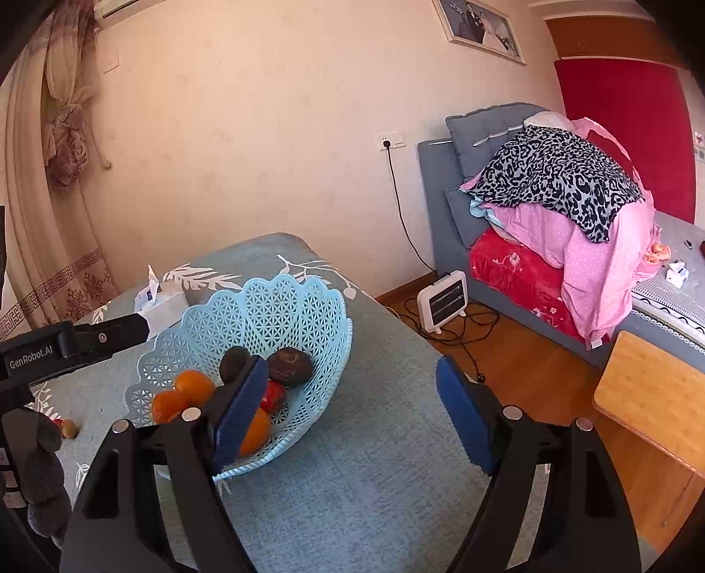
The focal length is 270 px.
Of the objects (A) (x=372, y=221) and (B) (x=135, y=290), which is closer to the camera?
(B) (x=135, y=290)

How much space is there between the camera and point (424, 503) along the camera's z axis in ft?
0.35

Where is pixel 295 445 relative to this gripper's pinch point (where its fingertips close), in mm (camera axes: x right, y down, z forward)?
(-38, 71, 33)

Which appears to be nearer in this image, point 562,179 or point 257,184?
point 562,179

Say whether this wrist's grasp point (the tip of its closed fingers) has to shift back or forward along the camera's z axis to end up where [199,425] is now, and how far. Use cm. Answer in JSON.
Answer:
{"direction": "back", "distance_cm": 6.4}

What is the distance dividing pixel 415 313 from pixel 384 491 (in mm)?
1396

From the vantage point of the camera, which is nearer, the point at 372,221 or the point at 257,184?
the point at 257,184

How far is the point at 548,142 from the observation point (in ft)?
3.00

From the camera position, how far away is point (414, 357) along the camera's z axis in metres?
0.21

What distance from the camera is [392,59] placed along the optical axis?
108.1 cm

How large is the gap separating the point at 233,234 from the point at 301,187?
0.38 metres

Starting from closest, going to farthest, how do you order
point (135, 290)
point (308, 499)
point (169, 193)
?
point (308, 499) < point (135, 290) < point (169, 193)

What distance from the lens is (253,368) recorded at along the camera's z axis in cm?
9.5

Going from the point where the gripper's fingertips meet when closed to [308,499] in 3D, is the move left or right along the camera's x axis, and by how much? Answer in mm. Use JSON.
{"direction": "left", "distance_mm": 26}

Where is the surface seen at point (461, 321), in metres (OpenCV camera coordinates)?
(0.584, 0.165, 1.317)

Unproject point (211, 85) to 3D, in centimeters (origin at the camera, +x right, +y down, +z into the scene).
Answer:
(-60.4, -89.4, 82.4)

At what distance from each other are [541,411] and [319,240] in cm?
123.7

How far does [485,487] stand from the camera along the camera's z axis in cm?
10.2

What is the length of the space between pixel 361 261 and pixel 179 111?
46.76 inches

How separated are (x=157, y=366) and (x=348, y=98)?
1.36m

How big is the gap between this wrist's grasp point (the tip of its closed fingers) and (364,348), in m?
0.11

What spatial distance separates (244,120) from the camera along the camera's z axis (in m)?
0.96

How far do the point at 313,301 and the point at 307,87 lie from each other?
1229 mm

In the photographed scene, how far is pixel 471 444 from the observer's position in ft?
0.23

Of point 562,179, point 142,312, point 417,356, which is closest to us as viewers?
point 417,356

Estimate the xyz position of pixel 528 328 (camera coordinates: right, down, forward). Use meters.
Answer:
(0.880, 0.192, 1.110)

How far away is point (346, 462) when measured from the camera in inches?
5.70
